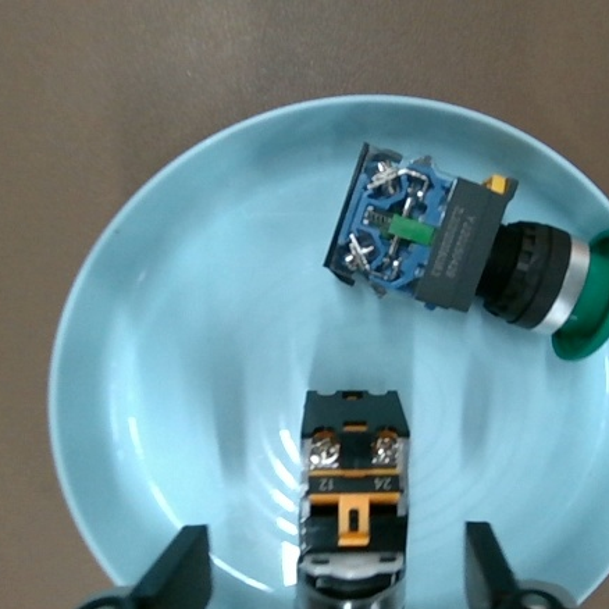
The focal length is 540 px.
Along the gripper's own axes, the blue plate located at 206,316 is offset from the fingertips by 4.1 centimeters to the left, 6.9 centimeters up and 0.6 centimeters forward.
